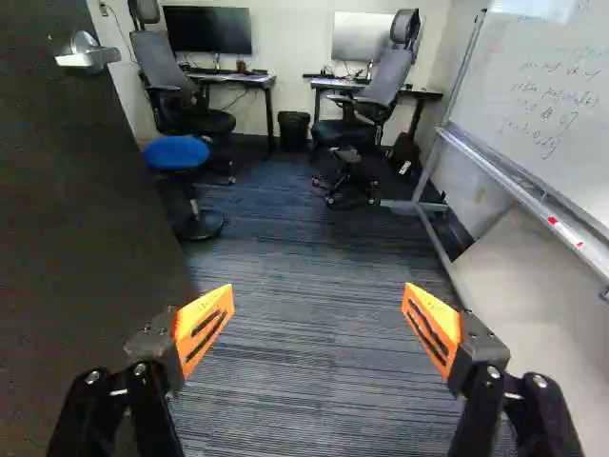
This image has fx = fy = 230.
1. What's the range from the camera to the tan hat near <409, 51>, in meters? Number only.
no tan hat in view
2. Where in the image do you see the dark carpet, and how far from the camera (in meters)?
<304, 315>, 1.11 m
